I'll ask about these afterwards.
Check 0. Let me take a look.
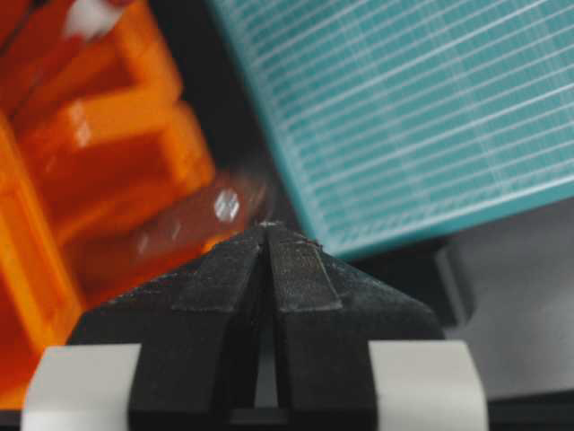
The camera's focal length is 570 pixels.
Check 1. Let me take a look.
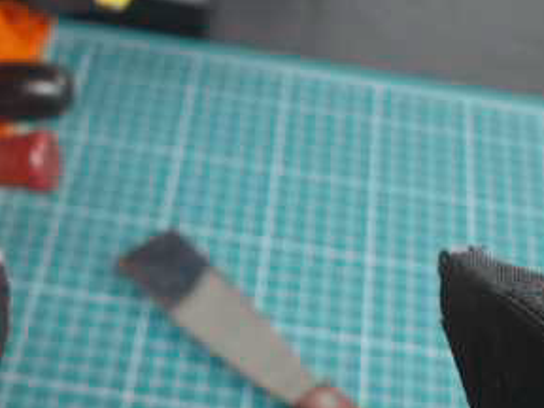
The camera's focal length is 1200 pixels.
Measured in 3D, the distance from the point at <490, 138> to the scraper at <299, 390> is twenty-one centimetres.
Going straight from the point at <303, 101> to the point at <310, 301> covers fourteen centimetres.
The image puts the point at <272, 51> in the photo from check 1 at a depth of sixty-eight centimetres.
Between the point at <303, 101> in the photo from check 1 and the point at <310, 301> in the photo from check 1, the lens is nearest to the point at <310, 301> in the photo from check 1.
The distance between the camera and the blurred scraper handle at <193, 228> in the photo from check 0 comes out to twenty-four centimetres.
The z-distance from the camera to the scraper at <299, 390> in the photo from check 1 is fifty-one centimetres.
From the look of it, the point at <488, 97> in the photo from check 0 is thirty-four centimetres from the camera.
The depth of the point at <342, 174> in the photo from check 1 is sixty-two centimetres.
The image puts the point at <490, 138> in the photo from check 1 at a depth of sixty-five centimetres.
